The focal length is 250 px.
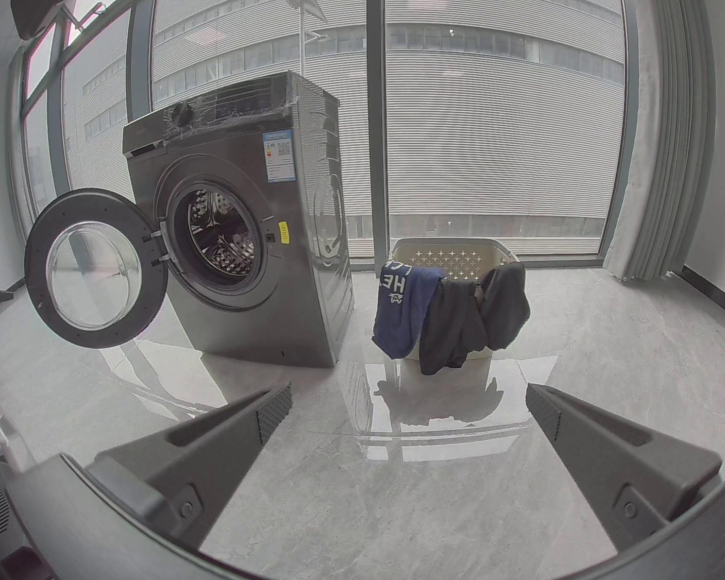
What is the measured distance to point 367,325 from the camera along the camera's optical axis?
1.03 m

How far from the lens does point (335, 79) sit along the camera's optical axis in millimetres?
976

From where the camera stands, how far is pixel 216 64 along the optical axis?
97.4cm

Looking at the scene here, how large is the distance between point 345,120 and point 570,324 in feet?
4.57

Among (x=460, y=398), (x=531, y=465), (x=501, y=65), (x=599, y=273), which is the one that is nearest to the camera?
(x=531, y=465)

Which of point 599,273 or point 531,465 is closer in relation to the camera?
point 531,465

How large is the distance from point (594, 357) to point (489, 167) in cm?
102.2

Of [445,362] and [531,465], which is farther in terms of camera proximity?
[445,362]

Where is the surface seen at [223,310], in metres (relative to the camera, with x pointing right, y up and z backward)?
(-0.445, -0.072, -0.776)

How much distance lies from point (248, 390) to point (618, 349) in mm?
1360

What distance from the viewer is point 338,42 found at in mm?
876

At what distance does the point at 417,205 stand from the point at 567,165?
2.984ft

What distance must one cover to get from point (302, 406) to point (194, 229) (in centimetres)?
73.5

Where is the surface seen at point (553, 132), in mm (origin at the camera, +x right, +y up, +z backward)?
(999, 826, -949)

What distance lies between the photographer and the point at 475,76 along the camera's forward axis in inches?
34.97

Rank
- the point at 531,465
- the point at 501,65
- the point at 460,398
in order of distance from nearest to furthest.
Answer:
1. the point at 531,465
2. the point at 460,398
3. the point at 501,65

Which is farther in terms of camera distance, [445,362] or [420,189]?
[420,189]

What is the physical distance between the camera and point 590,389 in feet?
1.94

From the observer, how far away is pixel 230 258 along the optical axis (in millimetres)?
814

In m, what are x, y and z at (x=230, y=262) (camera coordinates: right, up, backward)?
(-0.445, 0.085, -0.814)

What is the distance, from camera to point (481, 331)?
649 millimetres

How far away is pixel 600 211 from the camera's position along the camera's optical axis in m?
1.11

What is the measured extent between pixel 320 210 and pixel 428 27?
109.5 centimetres
